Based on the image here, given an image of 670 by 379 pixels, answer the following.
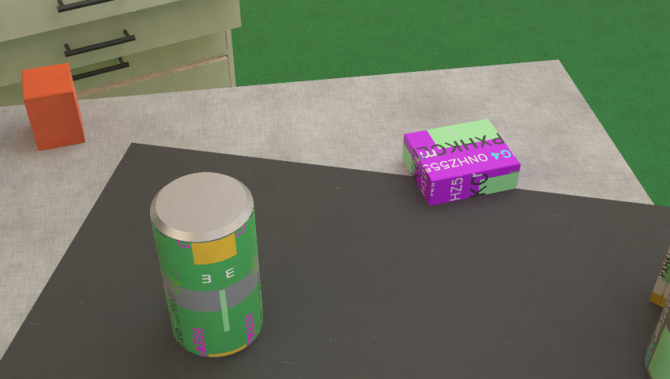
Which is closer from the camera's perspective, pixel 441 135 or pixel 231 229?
pixel 231 229

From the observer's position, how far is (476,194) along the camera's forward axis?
72.0 centimetres

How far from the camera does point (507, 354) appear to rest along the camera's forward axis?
59.5 cm

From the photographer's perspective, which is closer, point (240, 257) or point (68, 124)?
point (240, 257)

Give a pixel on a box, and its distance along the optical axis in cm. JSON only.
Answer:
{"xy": [460, 162], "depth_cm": 71.3}

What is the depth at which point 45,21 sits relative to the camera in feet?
4.766

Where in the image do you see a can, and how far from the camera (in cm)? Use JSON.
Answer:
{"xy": [208, 262], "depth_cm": 52.5}

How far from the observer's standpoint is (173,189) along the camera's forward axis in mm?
544

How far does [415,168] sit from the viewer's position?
2.391ft

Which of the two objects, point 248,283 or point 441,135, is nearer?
point 248,283

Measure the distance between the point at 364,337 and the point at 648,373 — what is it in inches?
7.76

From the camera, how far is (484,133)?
743 millimetres

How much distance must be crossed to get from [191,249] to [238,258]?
34mm

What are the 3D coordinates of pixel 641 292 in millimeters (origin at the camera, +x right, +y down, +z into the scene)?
(234, 79, 640)

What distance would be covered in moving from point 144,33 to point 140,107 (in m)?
0.841

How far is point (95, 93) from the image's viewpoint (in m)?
1.764

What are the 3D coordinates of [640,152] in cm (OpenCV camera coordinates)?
(72.5, -8.7, 198.6)

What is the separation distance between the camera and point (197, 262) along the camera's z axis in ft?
1.721

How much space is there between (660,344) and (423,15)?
6.631ft
